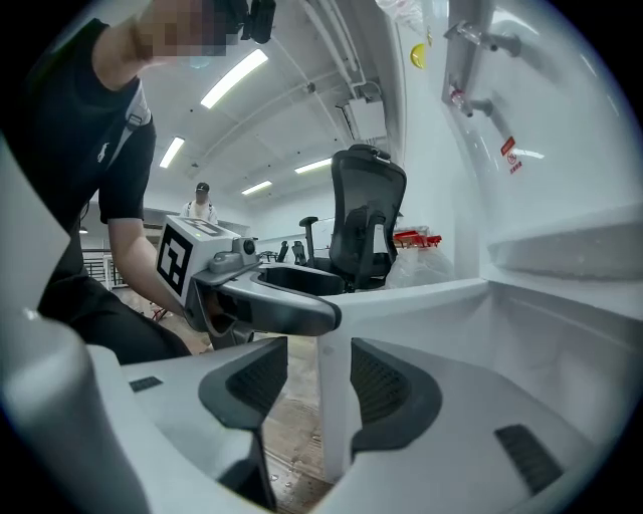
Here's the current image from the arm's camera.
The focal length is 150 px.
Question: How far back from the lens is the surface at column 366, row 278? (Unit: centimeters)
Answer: 76.6 cm.

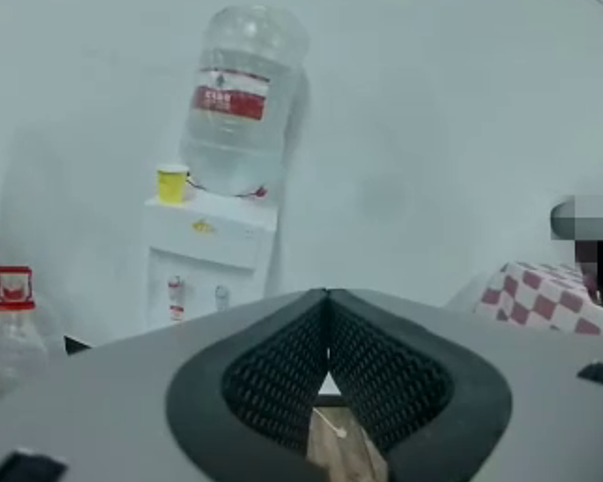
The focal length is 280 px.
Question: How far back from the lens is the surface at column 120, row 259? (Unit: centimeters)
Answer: 93.1 cm.

